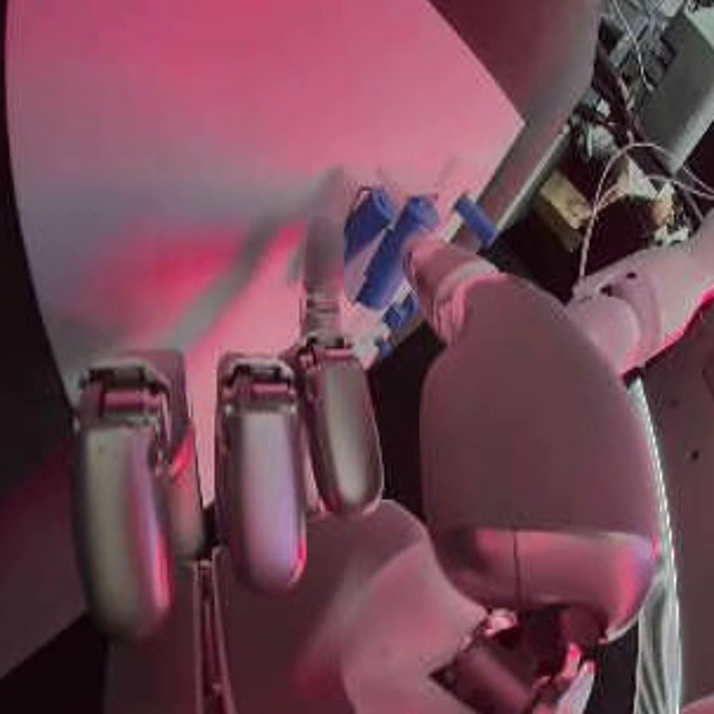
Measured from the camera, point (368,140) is 125 millimeters away.
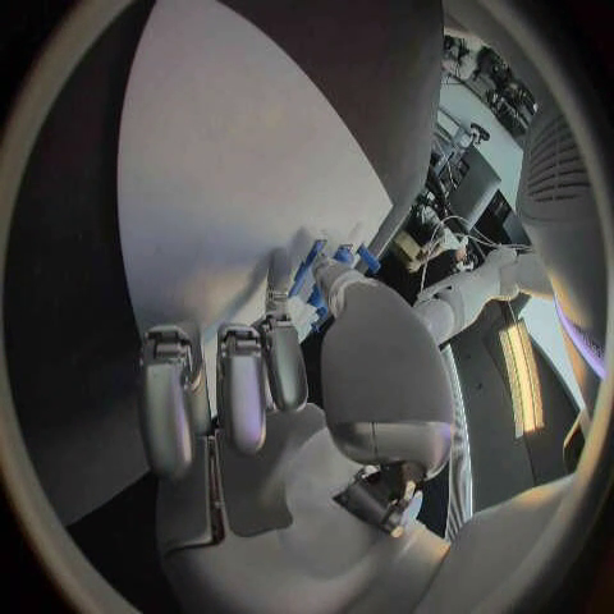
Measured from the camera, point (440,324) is 299 millimeters away.
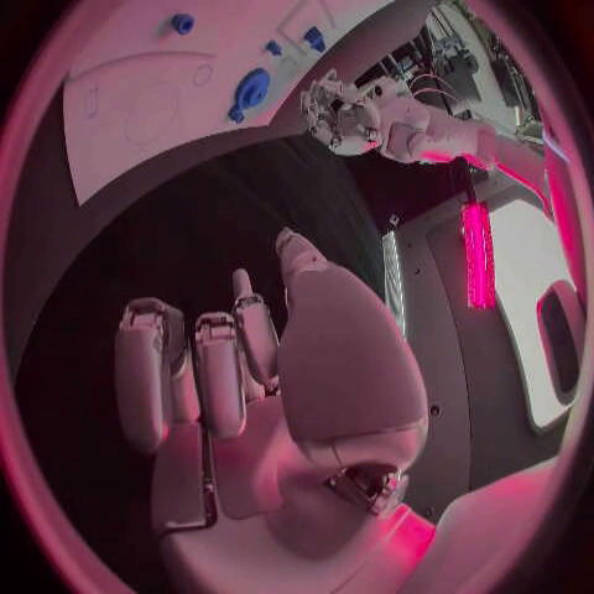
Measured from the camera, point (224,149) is 281 millimeters away.
